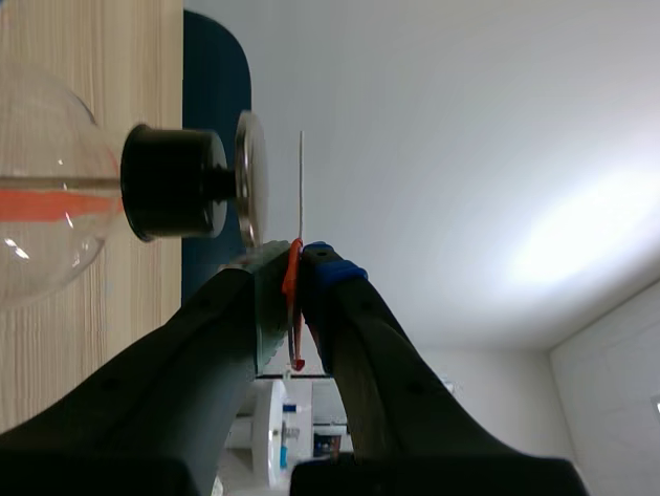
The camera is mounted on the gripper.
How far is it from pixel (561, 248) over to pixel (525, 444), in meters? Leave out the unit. 1.39
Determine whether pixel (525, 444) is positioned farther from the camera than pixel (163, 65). Yes.
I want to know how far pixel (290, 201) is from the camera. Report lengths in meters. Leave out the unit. 1.37
